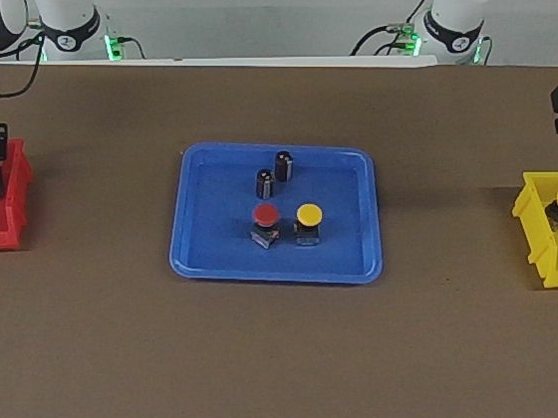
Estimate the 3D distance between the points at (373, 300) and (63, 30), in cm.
83.2
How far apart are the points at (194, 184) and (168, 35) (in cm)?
104.7
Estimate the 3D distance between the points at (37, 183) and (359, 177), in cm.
56.2
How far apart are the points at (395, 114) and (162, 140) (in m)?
0.444
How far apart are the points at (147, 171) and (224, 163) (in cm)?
13.7
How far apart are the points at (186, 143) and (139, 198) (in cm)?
14.4
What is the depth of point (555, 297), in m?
0.951
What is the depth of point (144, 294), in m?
0.949
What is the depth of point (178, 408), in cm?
85.1
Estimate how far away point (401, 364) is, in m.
0.895
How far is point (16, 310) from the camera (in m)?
0.928
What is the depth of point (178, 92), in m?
1.203
